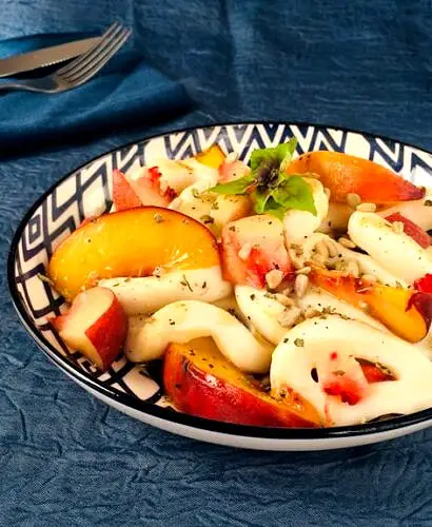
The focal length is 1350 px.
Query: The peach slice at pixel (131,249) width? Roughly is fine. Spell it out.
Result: Three centimetres.
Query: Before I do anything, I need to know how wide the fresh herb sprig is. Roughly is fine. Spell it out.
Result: Four centimetres.
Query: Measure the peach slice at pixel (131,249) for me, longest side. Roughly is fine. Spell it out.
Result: Seven centimetres.
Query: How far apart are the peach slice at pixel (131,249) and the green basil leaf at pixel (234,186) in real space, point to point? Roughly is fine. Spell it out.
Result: Five centimetres.
